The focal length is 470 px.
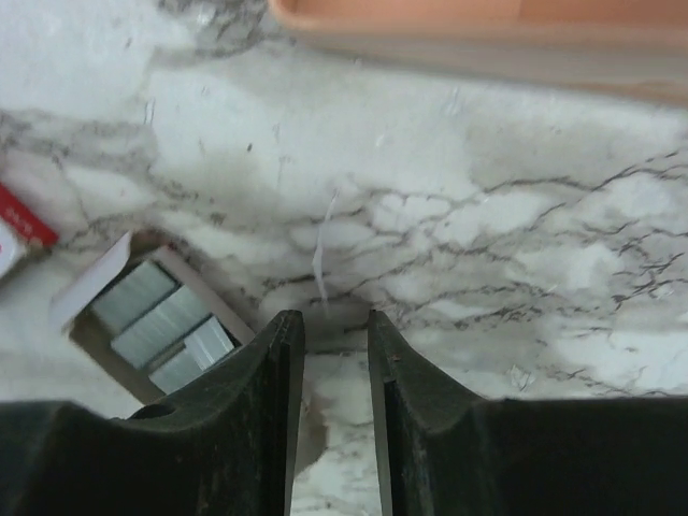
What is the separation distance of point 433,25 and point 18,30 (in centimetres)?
11.2

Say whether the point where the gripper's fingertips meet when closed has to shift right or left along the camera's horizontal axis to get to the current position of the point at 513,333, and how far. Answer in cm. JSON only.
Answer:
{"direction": "right", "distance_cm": 6.1}

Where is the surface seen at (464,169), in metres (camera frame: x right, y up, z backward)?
(0.036, 0.026, -0.138)

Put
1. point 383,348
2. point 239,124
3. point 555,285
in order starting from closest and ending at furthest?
point 383,348
point 239,124
point 555,285

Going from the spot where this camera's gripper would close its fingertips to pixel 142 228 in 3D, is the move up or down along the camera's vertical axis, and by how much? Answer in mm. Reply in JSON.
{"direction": "up", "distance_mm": 29}

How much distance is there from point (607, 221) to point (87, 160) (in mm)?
158

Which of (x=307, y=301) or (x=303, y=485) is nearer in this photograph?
(x=307, y=301)

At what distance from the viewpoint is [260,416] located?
85 millimetres

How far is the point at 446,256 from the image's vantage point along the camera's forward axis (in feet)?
0.484

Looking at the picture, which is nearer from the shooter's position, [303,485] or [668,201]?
[668,201]

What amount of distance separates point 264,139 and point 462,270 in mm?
73

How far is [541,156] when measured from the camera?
137 millimetres

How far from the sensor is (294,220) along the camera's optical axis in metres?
0.141

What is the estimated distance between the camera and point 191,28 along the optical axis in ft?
0.401

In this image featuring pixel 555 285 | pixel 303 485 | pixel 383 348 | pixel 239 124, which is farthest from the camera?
pixel 303 485

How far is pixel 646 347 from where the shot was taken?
16.3cm

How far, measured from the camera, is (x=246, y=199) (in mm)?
139

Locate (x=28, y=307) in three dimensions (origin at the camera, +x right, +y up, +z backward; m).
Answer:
(-0.100, -0.016, -0.148)

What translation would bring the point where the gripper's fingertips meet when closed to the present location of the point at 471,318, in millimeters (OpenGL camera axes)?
(46, -1, -6)

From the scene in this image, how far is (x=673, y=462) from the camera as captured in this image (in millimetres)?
30

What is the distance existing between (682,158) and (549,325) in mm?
65

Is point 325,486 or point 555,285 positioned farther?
point 325,486

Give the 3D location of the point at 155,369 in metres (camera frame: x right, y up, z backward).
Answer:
(-0.060, -0.035, -0.149)

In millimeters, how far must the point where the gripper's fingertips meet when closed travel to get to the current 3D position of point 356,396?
34

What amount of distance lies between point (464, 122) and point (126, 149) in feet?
0.317

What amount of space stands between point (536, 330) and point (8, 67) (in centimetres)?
17.6

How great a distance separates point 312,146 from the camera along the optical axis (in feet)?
0.440
